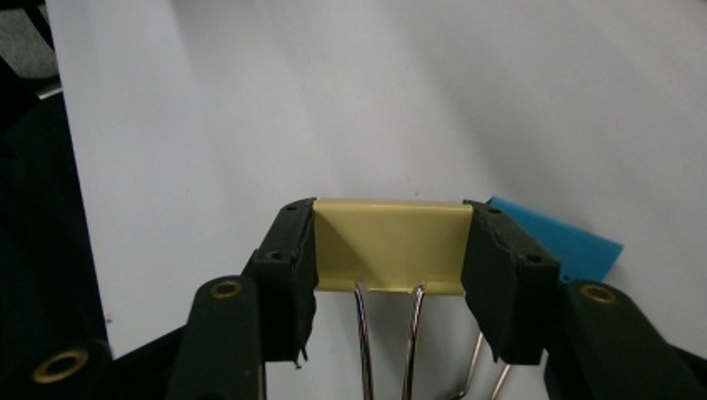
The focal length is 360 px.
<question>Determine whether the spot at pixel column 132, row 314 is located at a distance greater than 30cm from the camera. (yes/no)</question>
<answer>No</answer>
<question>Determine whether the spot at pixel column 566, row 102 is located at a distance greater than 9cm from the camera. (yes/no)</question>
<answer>Yes</answer>
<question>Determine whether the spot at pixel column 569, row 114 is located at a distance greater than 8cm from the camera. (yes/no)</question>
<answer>Yes</answer>
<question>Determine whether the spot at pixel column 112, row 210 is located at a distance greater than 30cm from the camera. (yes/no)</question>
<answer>No</answer>
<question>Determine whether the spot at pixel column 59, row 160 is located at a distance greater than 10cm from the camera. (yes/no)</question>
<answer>Yes</answer>
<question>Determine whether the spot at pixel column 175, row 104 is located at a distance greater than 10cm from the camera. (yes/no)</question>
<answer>Yes</answer>
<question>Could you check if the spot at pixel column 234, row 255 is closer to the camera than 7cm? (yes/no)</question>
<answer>No</answer>
